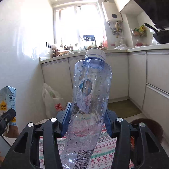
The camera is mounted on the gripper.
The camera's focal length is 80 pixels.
Guess how far the plastic bottle at pixel (89, 98) is from the lens. It's 9.5 centimetres away.
Please identify which of the surface at (121, 69) and the surface at (25, 59) is nearest the camera. That's the surface at (25, 59).
What is the distance between the camera and the surface at (66, 88)? 105.2 centimetres from the camera.
Can you tell how far the surface at (133, 93) is from the camera? I'd estimate 94.4 centimetres.
Roughly how far is the plastic bottle at pixel (89, 98) from the surface at (114, 121) in the actual scene? Roughly 3.9 centimetres in a straight line.
how far away is the surface at (97, 63) from the camera in this shot Close to 10.2 centimetres.
The surface at (114, 121) or the surface at (28, 89): which one is nearer the camera? The nearer one is the surface at (114, 121).
